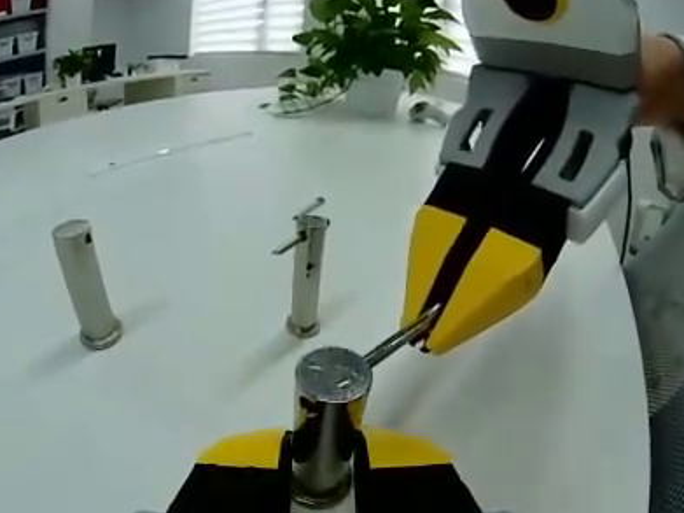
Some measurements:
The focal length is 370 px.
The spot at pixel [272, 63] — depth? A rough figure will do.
3.0 m
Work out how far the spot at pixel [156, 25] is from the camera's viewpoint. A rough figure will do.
3.6 m
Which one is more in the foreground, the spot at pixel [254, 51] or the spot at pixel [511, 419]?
The spot at pixel [511, 419]
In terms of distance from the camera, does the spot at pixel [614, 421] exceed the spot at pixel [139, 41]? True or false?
False
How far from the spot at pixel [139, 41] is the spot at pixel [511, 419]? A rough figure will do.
5.6 m
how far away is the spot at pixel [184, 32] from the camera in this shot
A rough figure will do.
3.5 m
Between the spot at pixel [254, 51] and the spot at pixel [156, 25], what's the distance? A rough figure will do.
2.0 m
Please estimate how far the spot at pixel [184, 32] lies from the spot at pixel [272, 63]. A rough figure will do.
1.5 m
